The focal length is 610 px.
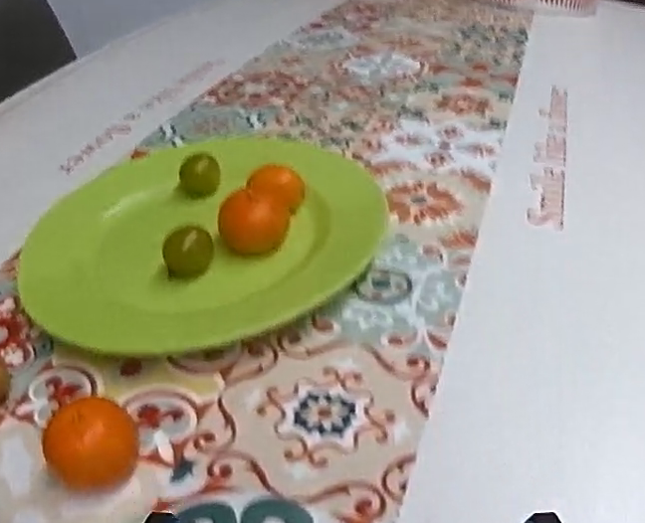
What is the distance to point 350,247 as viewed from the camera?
321 millimetres

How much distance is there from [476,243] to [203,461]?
20.2 cm

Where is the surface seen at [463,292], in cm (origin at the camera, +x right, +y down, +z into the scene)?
(7.3, 1.6, 31.5)

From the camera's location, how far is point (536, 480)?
21.9 cm

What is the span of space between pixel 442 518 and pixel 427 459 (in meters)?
0.03

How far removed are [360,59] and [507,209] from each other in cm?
33.6

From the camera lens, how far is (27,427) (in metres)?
0.26

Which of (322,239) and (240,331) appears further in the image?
(322,239)

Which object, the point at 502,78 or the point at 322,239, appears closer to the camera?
the point at 322,239

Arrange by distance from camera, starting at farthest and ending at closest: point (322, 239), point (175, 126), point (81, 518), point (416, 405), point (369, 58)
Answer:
point (369, 58), point (175, 126), point (322, 239), point (416, 405), point (81, 518)

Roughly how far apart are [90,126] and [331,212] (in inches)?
12.75

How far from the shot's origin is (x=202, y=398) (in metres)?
0.27

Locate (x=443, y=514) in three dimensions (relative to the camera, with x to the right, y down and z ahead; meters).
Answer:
(0.045, 0.093, 0.211)

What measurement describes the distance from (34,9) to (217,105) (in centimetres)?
85.6

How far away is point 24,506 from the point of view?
0.728ft

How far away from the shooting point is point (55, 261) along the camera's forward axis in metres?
0.34

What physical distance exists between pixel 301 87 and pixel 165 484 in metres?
0.44

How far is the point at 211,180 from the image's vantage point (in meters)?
0.40

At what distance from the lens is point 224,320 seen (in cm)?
28.3

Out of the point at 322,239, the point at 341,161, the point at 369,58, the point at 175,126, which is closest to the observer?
the point at 322,239

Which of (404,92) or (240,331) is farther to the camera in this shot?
(404,92)

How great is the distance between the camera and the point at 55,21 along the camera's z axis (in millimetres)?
1165

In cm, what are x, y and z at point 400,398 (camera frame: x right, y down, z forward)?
(3.4, 5.9, 25.9)
